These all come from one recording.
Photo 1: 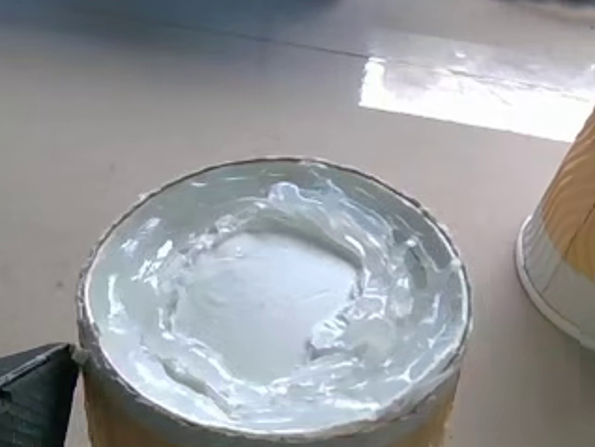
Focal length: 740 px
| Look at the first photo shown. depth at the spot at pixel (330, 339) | 10.0 centimetres |
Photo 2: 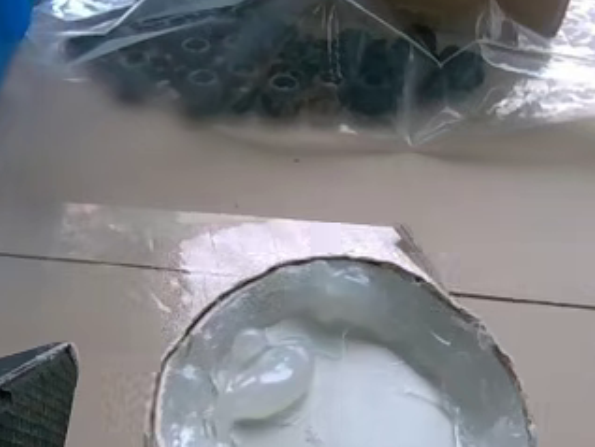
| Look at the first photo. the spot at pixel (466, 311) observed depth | 10.5 centimetres |
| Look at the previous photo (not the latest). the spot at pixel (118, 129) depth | 25.4 centimetres |
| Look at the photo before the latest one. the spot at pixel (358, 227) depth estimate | 10.6 centimetres |
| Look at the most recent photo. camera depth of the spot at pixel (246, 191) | 25.2 centimetres |
